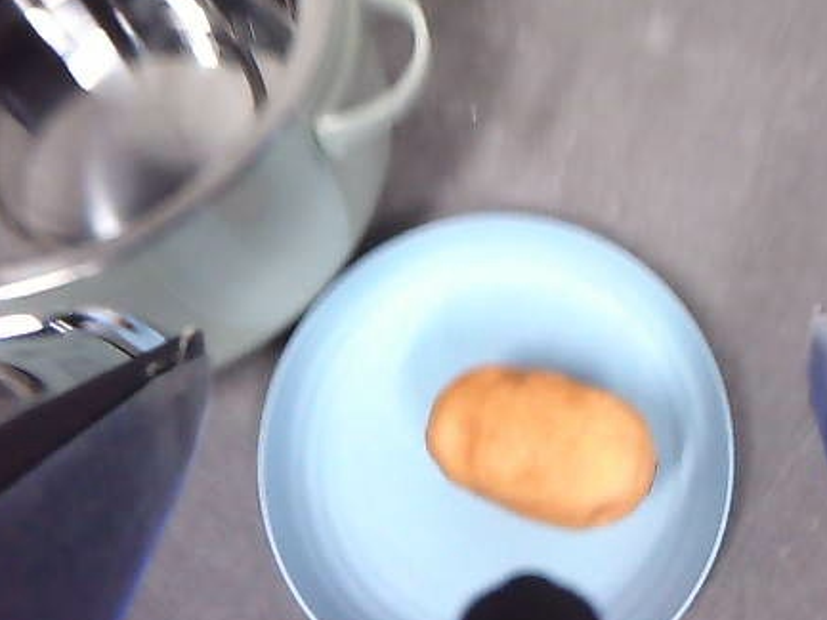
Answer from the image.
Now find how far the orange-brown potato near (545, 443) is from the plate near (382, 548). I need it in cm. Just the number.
9.3
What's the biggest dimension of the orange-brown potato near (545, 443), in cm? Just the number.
9.0
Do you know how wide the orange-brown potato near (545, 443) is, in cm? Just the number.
5.5
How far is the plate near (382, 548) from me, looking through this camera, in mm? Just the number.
365
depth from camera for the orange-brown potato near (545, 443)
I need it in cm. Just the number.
33.1
